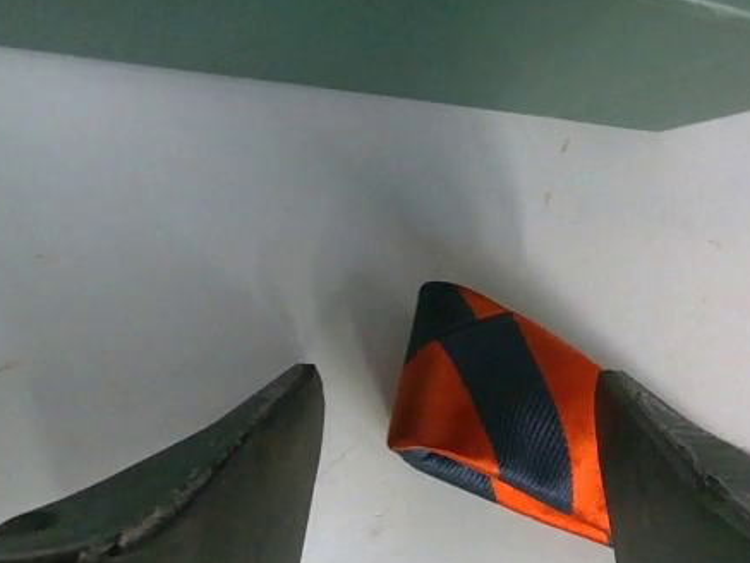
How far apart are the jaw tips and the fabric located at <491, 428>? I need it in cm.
About 1.2 cm.
